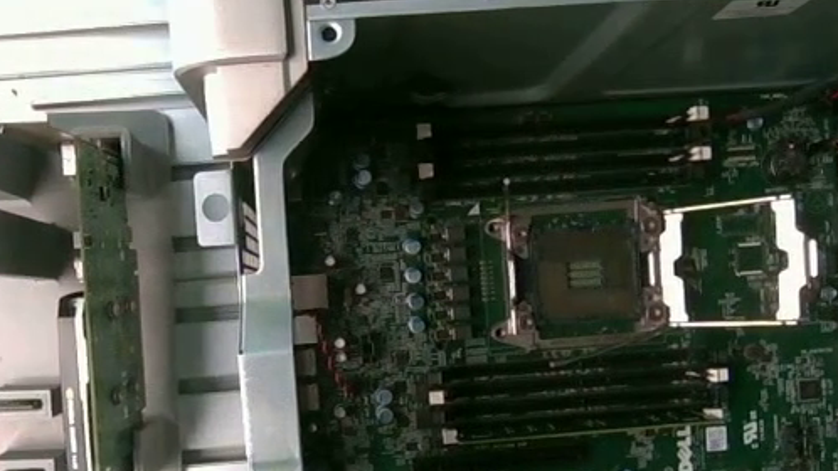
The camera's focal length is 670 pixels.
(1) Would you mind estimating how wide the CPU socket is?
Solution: 8.2 cm.
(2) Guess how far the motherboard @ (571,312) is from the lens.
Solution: 35.2 cm.
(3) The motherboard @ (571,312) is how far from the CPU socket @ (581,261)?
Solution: 2.7 cm.
